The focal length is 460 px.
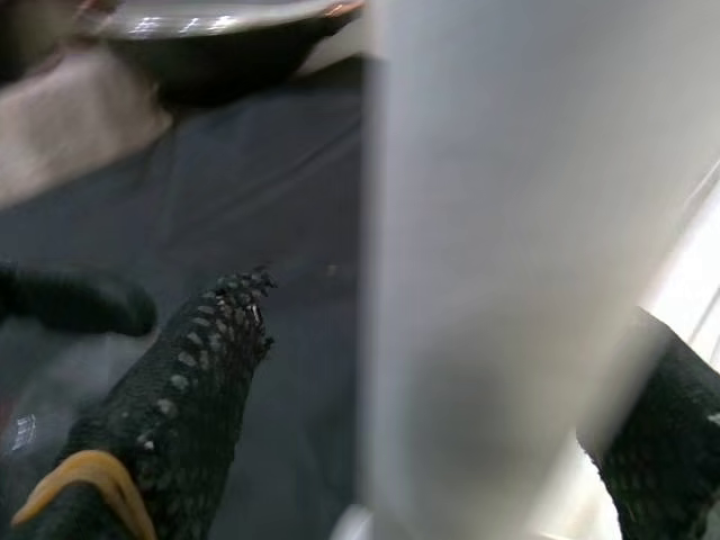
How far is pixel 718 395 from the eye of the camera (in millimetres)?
60

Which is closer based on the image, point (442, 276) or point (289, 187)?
point (442, 276)

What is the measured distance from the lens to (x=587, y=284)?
0.055 meters

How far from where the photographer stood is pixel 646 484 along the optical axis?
0.065 metres

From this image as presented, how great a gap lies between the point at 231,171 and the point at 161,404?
0.420 m

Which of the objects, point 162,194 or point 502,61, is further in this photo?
point 162,194

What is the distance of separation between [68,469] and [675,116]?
79 millimetres

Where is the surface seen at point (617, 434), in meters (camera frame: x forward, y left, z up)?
(0.068, -0.039, -0.025)

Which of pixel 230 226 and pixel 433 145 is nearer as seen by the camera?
pixel 433 145

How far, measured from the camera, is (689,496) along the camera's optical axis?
6.0 cm

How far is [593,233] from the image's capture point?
52mm

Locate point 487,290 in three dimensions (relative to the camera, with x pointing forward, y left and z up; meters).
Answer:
(0.056, -0.016, -0.003)

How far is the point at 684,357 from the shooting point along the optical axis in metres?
0.069

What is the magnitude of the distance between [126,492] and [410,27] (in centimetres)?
6.2

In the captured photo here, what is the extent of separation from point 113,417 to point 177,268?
0.306 m

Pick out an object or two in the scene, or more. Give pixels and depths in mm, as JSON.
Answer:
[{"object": "leg", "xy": [495, 258], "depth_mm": 55}]

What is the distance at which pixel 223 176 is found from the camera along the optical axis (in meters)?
0.446

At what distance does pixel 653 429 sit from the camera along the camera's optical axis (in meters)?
0.065
